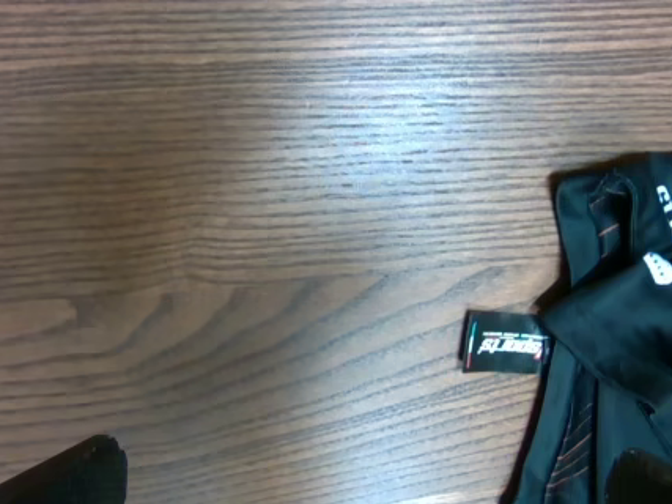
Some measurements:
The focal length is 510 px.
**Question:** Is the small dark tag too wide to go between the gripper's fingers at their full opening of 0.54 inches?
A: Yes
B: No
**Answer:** A

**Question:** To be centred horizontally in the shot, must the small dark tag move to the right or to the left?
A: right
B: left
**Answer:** B

